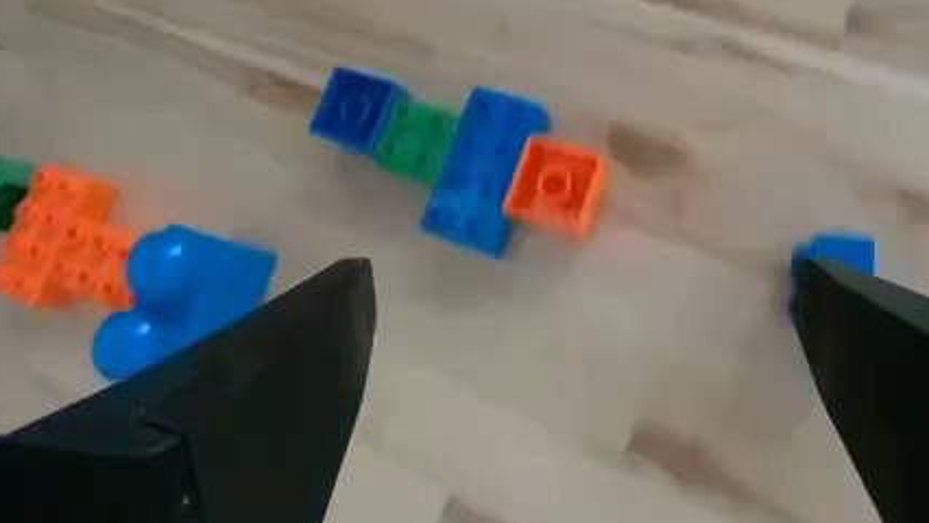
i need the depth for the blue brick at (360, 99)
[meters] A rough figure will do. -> about 0.31m
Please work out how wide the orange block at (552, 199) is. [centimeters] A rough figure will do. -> about 4cm
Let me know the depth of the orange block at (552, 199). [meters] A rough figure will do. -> about 0.28m
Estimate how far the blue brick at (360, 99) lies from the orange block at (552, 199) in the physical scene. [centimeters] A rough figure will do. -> about 10cm
